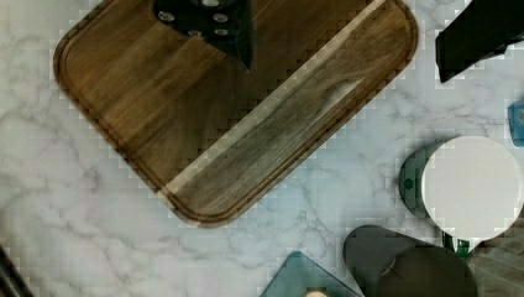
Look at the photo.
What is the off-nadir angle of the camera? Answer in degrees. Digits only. 1
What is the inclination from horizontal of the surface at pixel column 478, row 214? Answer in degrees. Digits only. 2
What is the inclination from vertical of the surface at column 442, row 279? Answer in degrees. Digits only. 7
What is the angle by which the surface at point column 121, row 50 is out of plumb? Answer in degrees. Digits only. 87
